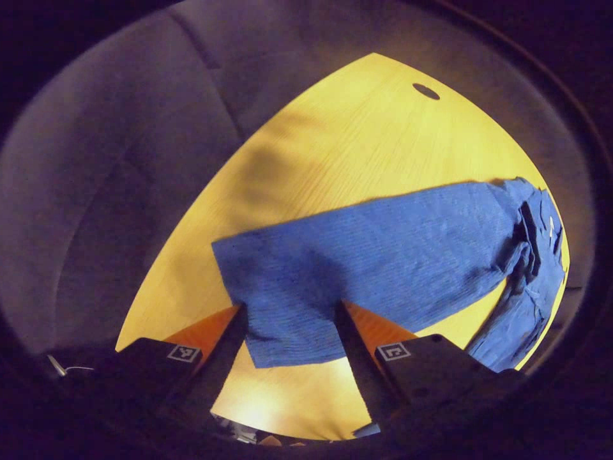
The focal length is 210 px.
Question: depth from camera for the spot at 343,133
Answer: 19.4cm.

Question: What is the distance between the spot at 343,133 and the spot at 364,317, measured point to point?
Answer: 19.6cm.

Question: What distance is the spot at 191,351 from the camera at?
Answer: 6.6cm.

